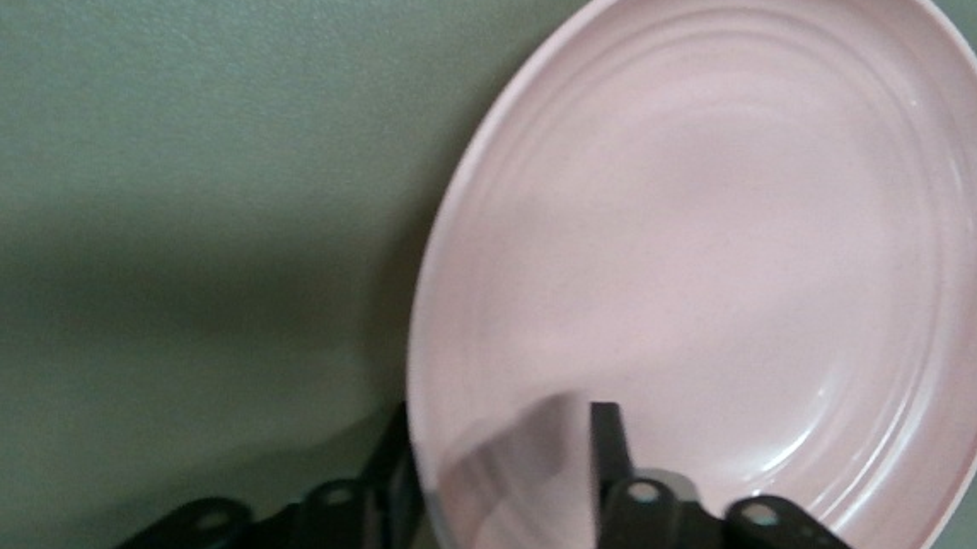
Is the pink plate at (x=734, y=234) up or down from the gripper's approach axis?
Up
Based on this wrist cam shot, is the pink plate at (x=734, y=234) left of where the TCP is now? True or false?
False
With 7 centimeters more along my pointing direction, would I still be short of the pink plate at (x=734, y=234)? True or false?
False
